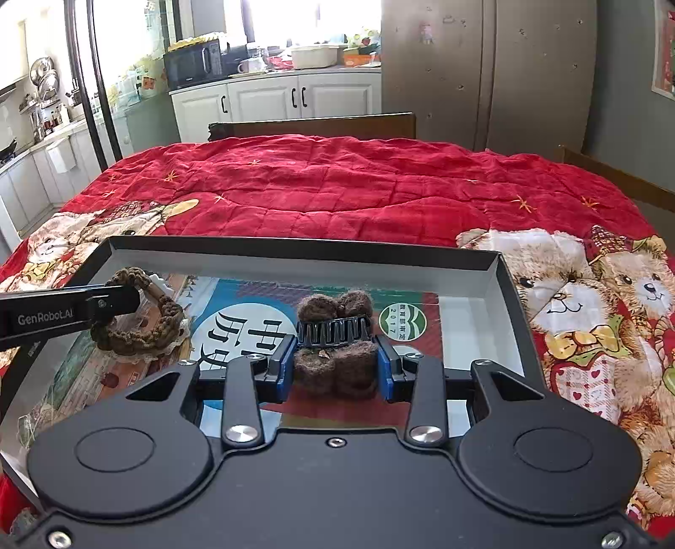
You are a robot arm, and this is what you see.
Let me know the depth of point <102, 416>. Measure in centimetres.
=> 4.9
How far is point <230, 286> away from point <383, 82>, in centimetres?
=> 117.1
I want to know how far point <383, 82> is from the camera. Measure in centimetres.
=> 108.8
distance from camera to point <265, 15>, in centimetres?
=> 160.5
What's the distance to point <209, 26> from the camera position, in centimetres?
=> 161.3
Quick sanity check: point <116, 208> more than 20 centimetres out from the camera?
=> Yes
